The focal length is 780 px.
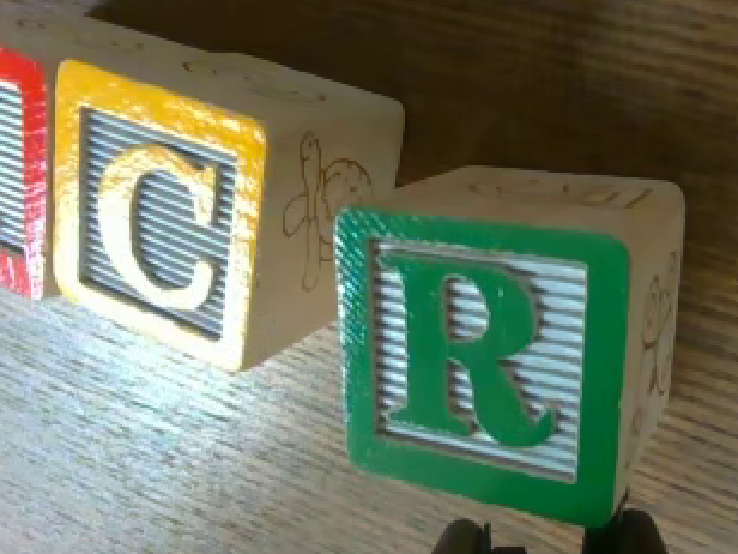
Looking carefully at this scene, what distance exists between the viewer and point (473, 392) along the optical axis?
0.251ft

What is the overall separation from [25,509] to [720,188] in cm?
15.6

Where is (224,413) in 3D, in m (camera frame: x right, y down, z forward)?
(-0.024, 0.023, 0.139)

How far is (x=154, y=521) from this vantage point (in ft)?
0.515

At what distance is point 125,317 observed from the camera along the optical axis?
0.099 meters

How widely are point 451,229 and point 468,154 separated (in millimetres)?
31

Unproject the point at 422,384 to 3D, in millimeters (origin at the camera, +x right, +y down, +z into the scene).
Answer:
(6, 11, 79)

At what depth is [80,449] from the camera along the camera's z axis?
0.162m

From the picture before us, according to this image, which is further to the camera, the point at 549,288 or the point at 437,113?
the point at 437,113

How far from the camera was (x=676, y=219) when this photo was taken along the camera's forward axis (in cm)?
8.3

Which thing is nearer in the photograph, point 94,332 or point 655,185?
point 655,185

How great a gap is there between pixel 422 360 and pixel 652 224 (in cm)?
2.7

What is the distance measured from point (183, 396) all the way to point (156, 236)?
2.23 inches

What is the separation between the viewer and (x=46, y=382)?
16.1 cm

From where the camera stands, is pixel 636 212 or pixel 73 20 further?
pixel 73 20

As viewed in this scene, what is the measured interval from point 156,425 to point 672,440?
0.093 metres

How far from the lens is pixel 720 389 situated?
9.3 centimetres

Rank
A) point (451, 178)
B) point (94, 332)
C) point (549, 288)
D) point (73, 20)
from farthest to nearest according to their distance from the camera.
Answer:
point (94, 332)
point (73, 20)
point (451, 178)
point (549, 288)

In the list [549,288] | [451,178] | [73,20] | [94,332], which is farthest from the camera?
[94,332]

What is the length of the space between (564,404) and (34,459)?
0.434ft

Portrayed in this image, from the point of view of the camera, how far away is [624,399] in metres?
0.071

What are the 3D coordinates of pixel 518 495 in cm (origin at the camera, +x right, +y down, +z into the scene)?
(1.5, 2.2, 7.7)

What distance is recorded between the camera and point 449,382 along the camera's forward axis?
0.255ft
